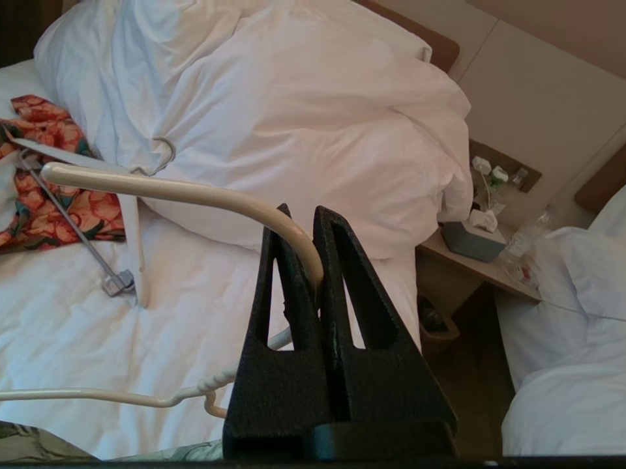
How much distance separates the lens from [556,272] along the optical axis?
1.378 m

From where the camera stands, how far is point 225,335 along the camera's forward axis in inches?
27.04

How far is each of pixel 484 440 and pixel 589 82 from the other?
1239mm

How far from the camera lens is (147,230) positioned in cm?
79.6

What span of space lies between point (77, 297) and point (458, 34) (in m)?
1.392

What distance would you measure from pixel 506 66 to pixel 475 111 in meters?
0.168

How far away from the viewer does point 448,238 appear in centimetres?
141.3

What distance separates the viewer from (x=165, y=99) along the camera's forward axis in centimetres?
78.6

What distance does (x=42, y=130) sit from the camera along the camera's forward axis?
2.671 ft

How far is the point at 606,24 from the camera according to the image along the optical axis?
4.491 feet

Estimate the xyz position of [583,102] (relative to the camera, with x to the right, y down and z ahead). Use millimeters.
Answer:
(892, -439, 1475)

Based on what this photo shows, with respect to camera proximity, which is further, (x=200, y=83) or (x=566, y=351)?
(x=566, y=351)

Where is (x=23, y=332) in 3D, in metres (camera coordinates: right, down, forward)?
(-0.404, 0.137, 0.549)

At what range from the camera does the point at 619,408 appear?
2.888 feet

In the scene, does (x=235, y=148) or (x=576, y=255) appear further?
(x=576, y=255)

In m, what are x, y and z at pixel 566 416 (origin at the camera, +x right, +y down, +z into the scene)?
(0.525, 0.381, 0.921)

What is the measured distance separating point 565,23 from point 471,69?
0.286 m

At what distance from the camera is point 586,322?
118.7cm

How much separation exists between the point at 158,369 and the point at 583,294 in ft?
3.890

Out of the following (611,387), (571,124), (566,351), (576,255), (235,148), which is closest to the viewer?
(235,148)

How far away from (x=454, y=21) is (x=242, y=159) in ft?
3.381

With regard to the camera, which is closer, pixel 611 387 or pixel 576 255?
pixel 611 387

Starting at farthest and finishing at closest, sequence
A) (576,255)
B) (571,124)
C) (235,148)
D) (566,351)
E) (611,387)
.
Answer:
(571,124) → (576,255) → (566,351) → (611,387) → (235,148)
